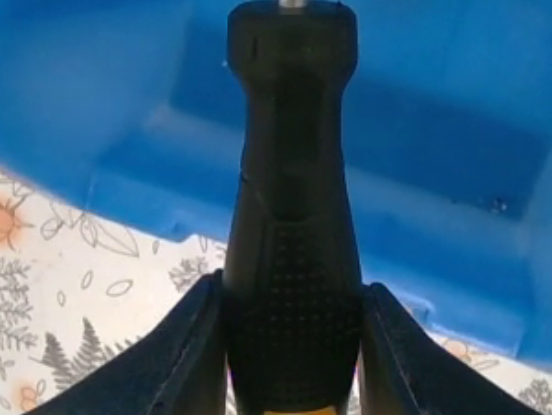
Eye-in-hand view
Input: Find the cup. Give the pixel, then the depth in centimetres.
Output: This photo doesn't show any cup.
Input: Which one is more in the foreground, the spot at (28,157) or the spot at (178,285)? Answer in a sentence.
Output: The spot at (28,157) is the nearer one.
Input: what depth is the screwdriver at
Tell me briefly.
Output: Around 12.1 centimetres.
